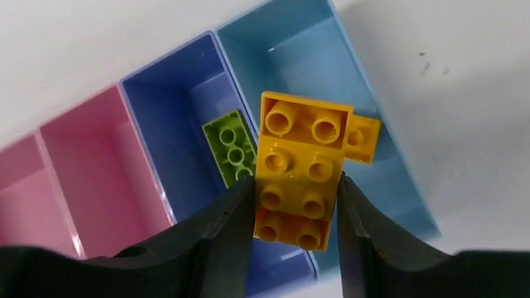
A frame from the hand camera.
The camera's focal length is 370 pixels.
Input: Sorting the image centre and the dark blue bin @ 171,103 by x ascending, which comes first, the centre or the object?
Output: the object
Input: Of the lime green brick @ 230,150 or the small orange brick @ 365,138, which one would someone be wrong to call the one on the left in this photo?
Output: the small orange brick
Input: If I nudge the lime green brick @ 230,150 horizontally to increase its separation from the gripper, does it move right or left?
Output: left
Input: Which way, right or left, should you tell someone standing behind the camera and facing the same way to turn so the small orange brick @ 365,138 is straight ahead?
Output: right
